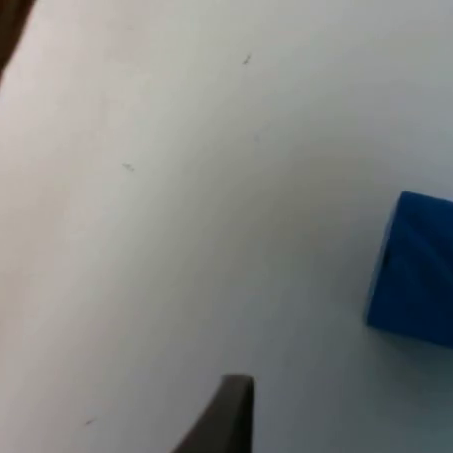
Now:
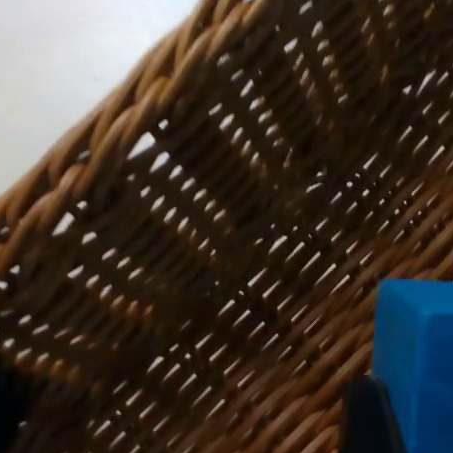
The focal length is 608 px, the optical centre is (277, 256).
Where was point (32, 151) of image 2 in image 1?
out of view
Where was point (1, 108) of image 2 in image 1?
out of view
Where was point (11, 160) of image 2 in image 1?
out of view
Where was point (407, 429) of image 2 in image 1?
on the gripper
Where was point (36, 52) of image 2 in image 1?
out of view
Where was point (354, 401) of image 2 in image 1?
on the gripper
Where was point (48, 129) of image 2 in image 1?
out of view
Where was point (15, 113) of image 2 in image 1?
out of view
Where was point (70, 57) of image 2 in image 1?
out of view
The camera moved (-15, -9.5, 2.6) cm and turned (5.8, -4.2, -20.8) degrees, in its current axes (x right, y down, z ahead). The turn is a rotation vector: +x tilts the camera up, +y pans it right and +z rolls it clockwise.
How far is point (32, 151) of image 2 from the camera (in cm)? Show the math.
Match in image 1: out of view, so can't triangulate
Depth by eye: about 33.3 cm
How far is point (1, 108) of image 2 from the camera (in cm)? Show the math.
Match in image 1: out of view, so can't triangulate
Depth by eye: about 34.3 cm
